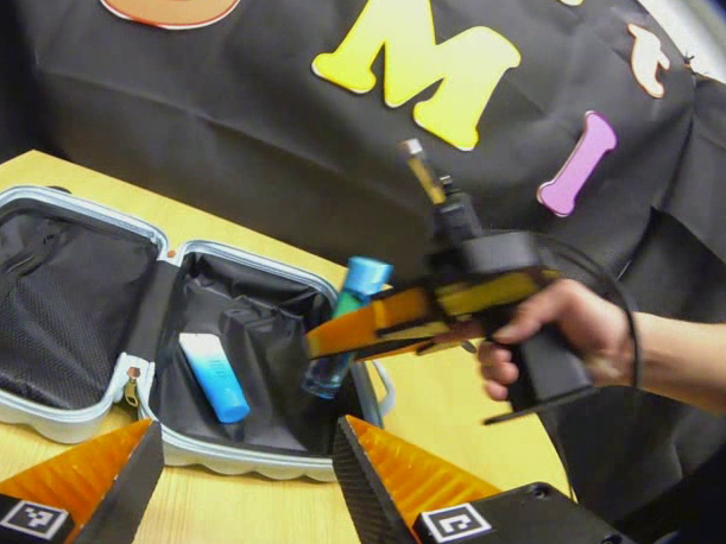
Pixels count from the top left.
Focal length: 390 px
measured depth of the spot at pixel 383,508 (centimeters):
8.7
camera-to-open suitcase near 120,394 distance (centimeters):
21.0
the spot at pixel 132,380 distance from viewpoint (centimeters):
21.8
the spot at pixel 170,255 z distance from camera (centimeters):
37.2
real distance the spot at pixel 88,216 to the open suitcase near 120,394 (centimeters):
27.1
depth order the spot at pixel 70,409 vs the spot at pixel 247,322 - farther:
spot at pixel 247,322
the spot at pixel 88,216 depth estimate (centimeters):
35.2
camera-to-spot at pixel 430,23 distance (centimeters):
55.4
